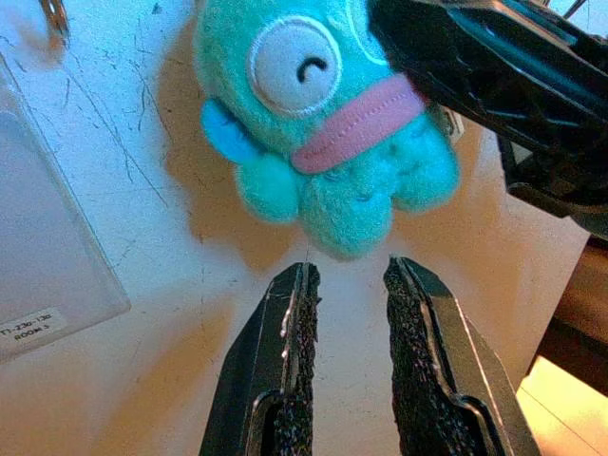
[INFO] less depth (the surface at <61, 92> vs the surface at <307, 378>): the surface at <307, 378>
[INFO] sensor-to-surface at <205, 275> distance: 15.9cm
[INFO] the surface at <129, 187> range from camera: 13.2cm
[INFO] camera range to the surface at <498, 38>: 9.1cm
[INFO] direct distance the surface at <450, 438>–the surface at <129, 187>: 11.9cm
[INFO] depth reading for the surface at <139, 130>: 12.7cm
